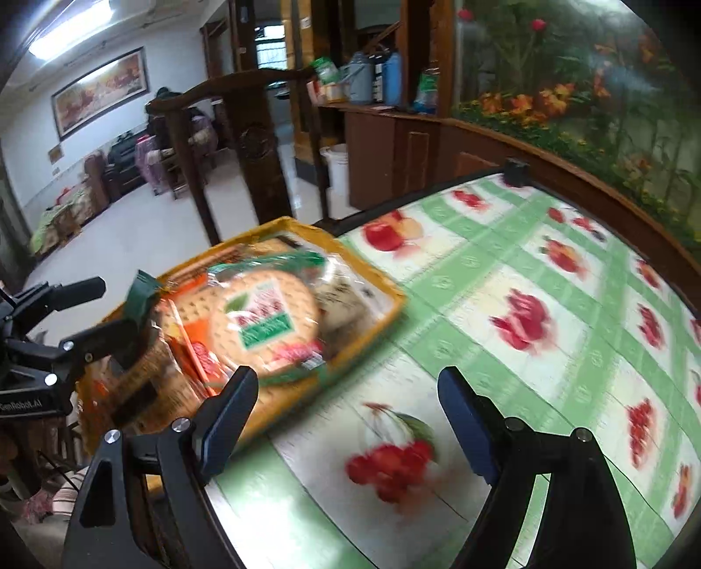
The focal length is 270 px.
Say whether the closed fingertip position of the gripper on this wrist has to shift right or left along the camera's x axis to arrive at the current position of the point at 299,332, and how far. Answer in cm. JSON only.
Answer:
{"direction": "left", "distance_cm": 3.0}

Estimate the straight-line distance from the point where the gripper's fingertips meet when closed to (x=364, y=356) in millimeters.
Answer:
103

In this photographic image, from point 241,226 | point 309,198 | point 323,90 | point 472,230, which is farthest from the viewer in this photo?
point 309,198

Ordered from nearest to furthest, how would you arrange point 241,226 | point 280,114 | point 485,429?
1. point 485,429
2. point 241,226
3. point 280,114

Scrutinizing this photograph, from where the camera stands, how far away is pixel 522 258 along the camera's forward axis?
313mm

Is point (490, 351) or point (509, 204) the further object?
point (509, 204)

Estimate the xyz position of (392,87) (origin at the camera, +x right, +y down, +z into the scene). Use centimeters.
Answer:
(26.0, -119.1, 119.1)

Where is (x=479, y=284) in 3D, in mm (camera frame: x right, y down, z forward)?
(151, -14, 283)

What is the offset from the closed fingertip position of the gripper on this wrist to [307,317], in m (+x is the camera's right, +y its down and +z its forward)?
(-0.025, -0.023, 0.034)

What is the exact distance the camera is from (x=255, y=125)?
534 millimetres

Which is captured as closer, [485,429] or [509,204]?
[485,429]

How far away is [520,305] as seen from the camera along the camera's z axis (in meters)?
0.257

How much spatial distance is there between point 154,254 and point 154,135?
1312mm

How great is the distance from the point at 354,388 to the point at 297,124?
90.84 inches

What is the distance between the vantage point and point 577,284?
275mm

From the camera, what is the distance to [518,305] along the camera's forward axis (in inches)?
10.14

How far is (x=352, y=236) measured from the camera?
33.1 cm

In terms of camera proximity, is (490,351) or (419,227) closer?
(490,351)

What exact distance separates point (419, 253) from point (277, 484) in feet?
0.944

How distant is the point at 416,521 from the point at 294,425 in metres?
0.118

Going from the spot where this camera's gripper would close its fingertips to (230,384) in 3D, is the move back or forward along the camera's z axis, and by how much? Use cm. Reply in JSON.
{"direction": "back", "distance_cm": 3.3}

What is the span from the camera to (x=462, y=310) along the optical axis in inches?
10.21

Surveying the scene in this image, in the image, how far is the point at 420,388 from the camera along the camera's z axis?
0.675ft

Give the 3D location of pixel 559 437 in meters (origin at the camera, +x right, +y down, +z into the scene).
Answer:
(0.072, 0.048, 0.060)

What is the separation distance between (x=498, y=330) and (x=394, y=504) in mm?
187

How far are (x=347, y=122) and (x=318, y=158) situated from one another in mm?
967

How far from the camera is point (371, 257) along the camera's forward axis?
1.049 feet
